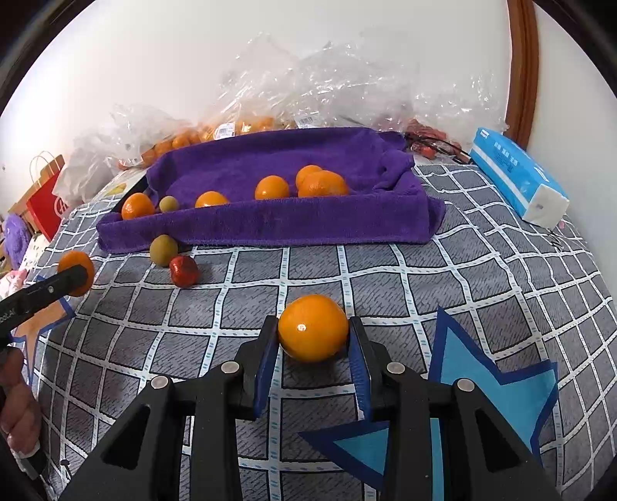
Query: To protect a centred gripper from the red fruit at (183, 266), on which side should a bumper pad go, right or left?
A: right B: left
Result: B
Query: If a wiper moved rightward across the whole photo, which would it pass later, the orange at (313, 326) or the red fruit at (183, 266)?
A: the orange B: the red fruit
Result: A
